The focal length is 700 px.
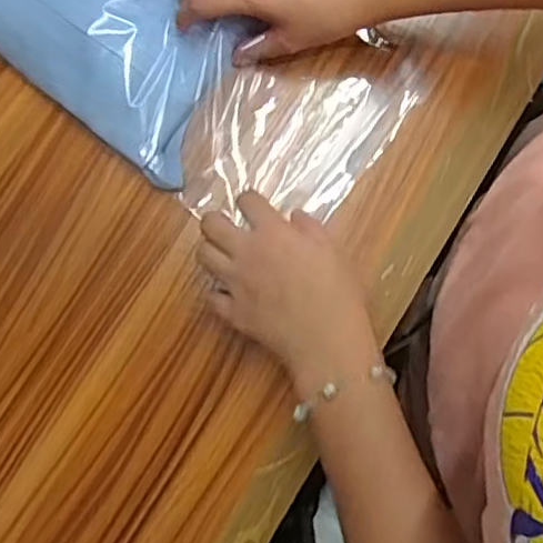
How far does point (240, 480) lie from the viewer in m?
0.49

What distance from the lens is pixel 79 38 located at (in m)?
0.47

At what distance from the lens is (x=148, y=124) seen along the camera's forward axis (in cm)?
48.3

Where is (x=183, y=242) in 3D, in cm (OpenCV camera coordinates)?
(-6.1, -2.3, 50.1)

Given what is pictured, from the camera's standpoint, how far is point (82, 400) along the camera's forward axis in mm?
500

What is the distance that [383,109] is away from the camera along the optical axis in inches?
19.61

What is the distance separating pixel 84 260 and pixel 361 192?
0.20 meters

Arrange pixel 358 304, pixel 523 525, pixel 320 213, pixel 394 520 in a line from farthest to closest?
pixel 320 213 → pixel 358 304 → pixel 394 520 → pixel 523 525

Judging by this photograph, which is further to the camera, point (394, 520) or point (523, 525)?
point (394, 520)

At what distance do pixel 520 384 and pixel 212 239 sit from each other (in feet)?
0.85

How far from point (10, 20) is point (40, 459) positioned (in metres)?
0.30

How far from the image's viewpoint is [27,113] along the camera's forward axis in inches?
19.81

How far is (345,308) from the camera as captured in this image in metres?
0.41

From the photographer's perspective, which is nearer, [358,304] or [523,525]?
[523,525]

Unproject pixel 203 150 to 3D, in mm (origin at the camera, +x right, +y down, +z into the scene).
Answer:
(-49, -89, 502)

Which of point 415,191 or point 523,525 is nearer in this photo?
point 523,525

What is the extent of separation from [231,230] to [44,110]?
0.575 ft

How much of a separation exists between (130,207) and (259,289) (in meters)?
0.13

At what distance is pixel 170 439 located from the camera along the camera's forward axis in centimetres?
49.7

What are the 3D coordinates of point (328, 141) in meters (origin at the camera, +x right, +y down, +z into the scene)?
(0.042, -0.095, 0.498)

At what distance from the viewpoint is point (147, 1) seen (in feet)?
1.58

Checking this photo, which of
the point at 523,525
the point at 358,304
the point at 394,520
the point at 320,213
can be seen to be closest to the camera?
the point at 523,525

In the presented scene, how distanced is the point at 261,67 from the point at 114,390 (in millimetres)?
247
